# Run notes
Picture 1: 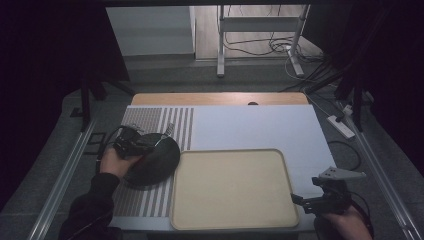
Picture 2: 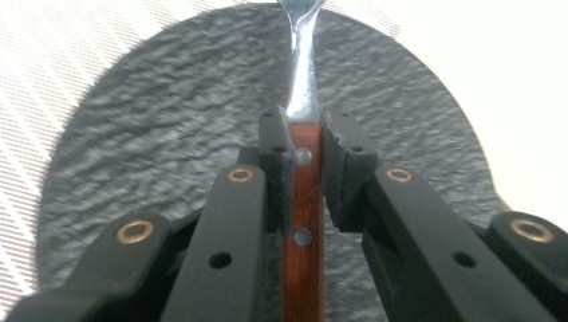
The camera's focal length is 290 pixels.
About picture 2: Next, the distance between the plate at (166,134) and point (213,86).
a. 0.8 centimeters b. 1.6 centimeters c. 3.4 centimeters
c. 3.4 centimeters
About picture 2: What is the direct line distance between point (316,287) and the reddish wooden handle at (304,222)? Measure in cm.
2.2 centimeters
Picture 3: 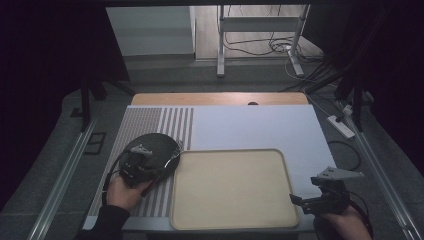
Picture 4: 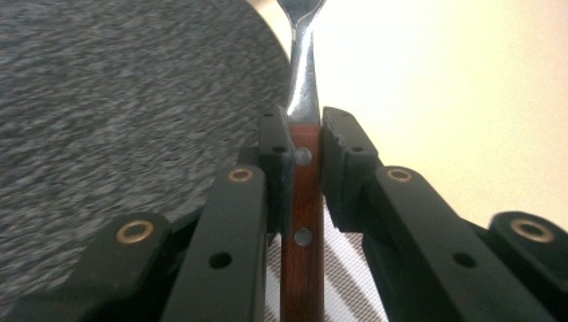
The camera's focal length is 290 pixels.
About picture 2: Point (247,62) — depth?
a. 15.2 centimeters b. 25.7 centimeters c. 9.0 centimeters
a. 15.2 centimeters
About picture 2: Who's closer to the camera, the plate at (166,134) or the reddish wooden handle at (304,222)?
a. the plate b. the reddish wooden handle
b. the reddish wooden handle
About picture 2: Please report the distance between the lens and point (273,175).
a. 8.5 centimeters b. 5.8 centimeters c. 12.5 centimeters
a. 8.5 centimeters
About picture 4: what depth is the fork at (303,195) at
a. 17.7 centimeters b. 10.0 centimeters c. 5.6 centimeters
b. 10.0 centimeters
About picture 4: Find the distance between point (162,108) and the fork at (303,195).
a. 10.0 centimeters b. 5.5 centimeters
a. 10.0 centimeters
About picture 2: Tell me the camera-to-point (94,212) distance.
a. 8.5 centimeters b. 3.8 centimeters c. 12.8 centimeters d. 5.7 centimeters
c. 12.8 centimeters
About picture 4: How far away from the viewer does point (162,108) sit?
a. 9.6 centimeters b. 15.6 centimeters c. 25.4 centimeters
b. 15.6 centimeters
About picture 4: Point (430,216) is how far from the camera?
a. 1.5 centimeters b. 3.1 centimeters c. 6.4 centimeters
c. 6.4 centimeters
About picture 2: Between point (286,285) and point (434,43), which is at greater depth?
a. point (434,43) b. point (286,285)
a. point (434,43)
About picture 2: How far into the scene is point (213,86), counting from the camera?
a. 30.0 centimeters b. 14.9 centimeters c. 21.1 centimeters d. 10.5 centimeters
b. 14.9 centimeters
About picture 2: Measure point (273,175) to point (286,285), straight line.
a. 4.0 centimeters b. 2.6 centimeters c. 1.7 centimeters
a. 4.0 centimeters
